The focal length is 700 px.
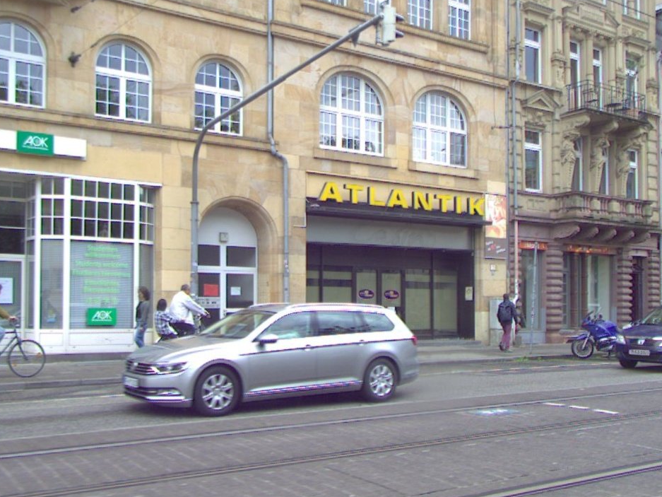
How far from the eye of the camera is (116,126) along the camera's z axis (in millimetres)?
16081

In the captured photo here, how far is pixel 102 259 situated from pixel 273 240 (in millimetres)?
4762

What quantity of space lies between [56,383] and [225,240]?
753cm

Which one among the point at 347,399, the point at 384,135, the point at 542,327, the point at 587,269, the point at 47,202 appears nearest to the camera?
the point at 347,399

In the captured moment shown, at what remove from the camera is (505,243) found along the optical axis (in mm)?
24131

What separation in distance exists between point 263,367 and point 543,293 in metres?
18.0

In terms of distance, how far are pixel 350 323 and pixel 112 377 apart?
201 inches

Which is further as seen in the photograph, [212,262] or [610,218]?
[610,218]

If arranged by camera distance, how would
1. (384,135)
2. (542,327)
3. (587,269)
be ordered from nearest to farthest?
(384,135) → (542,327) → (587,269)

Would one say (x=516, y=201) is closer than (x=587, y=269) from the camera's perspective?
Yes

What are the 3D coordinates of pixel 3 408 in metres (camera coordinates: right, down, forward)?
(-4.44, 2.08, 8.92)

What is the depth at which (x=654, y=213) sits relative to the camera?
29.4 metres

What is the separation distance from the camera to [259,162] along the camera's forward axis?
60.7 ft

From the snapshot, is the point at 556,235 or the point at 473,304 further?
the point at 556,235

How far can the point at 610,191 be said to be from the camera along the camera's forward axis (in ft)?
90.9

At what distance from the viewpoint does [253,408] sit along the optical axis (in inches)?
362

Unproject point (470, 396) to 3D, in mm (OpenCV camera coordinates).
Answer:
(1955, 2025, 10099)

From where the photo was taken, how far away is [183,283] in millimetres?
16982

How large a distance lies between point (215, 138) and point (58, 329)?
6.08 m

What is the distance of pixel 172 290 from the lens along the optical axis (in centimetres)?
1474

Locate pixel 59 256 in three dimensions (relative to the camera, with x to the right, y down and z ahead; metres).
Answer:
(-6.14, 0.18, 15.17)

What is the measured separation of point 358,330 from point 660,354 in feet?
29.8

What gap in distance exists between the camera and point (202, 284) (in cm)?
1823
